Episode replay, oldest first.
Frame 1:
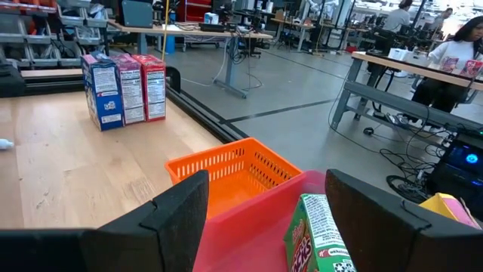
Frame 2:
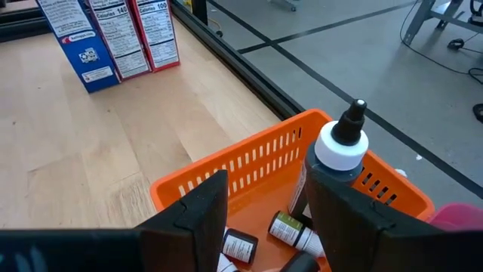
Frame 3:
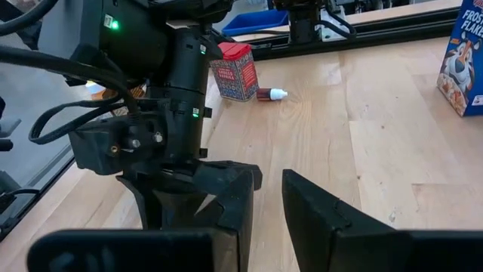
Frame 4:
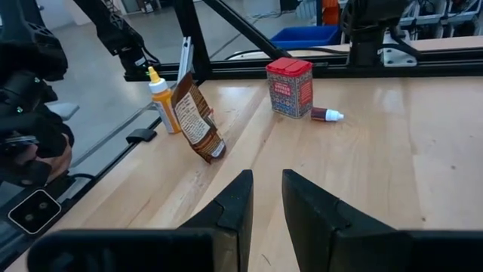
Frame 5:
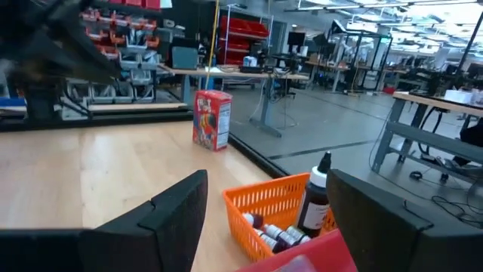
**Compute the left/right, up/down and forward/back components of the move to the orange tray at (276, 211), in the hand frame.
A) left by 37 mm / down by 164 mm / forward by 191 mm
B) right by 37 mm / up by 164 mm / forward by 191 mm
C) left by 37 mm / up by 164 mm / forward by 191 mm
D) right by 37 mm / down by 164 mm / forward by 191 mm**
D) right by 37 mm / down by 164 mm / forward by 191 mm

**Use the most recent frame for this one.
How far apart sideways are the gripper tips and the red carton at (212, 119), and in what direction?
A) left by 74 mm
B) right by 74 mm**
A) left by 74 mm

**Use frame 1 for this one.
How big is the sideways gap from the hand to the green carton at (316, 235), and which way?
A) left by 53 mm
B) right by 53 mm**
B) right by 53 mm

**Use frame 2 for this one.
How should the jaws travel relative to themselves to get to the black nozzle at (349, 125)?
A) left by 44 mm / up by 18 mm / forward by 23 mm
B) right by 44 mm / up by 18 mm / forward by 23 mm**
B) right by 44 mm / up by 18 mm / forward by 23 mm

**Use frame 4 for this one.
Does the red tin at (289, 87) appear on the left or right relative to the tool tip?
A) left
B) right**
B) right

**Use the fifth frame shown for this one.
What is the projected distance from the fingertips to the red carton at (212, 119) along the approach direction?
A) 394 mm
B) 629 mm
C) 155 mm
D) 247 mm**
A) 394 mm

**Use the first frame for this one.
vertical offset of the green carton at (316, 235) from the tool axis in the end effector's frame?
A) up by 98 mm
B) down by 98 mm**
B) down by 98 mm

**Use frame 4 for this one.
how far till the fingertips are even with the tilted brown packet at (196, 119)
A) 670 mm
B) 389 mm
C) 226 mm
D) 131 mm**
C) 226 mm

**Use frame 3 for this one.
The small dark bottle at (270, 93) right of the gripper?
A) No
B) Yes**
B) Yes

